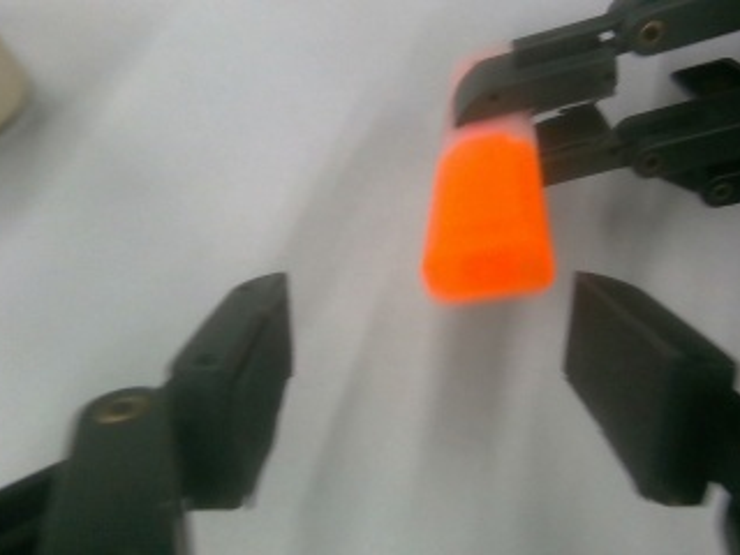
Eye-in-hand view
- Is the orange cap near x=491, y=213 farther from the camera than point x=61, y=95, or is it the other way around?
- point x=61, y=95
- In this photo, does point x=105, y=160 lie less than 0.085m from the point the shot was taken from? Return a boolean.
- false
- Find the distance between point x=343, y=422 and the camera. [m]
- 0.161m
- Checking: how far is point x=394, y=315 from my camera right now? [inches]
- 6.9in
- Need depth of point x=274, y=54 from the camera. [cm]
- 21.3cm
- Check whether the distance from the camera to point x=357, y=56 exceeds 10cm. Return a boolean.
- true
